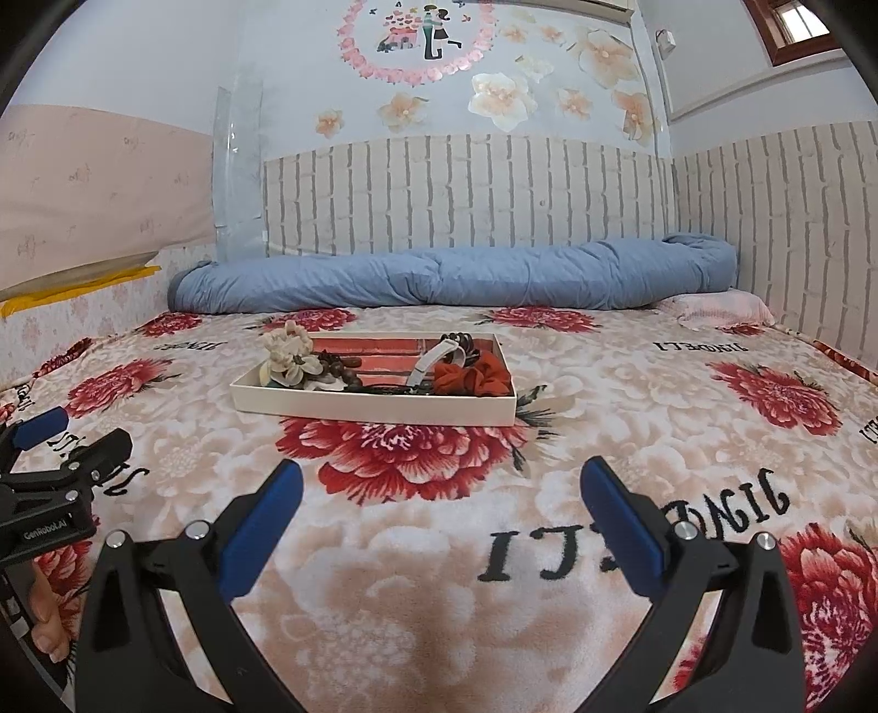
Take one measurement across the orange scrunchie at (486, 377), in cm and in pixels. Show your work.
Real size ≈ 8.4 cm
Opposite edges: (434, 372), (510, 374)
Size in the image = √((510 - 434)² + (374 - 372)²) = 76 px
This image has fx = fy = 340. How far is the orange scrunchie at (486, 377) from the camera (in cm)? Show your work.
Depth = focal length × real size / size in the image = 340 × 8.4 / 76 = 37.6 cm
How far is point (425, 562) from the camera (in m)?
0.181
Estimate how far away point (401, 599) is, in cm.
15.3
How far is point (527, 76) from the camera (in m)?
1.001
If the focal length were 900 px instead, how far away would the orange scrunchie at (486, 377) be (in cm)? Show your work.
Depth = focal length × real size / size in the image = 900 × 8.4 / 76 = 99.5 cm
